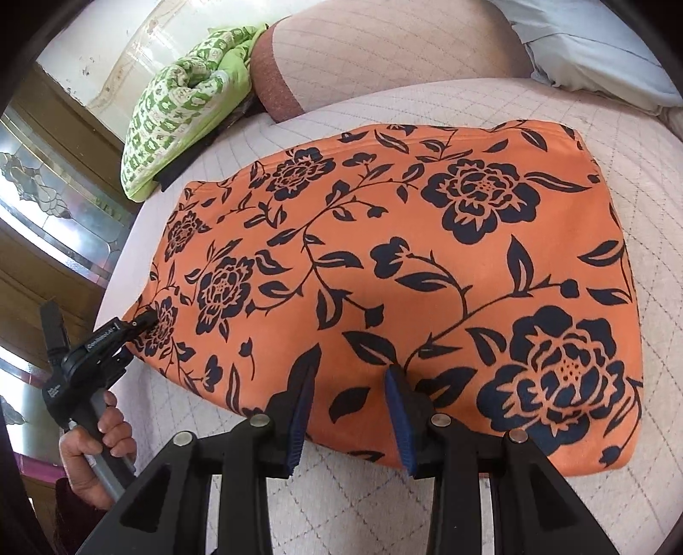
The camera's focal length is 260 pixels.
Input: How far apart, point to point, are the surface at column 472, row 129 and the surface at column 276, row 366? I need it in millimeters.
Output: Roughly 249 mm.
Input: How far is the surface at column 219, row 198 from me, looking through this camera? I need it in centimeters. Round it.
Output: Around 29 cm.
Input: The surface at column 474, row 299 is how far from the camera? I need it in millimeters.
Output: It's roughly 128 mm from the lens.
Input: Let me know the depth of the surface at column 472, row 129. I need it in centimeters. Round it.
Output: Approximately 18 cm.
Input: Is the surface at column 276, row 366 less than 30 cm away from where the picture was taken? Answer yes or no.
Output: yes
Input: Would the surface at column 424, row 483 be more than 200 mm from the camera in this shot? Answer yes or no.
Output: no
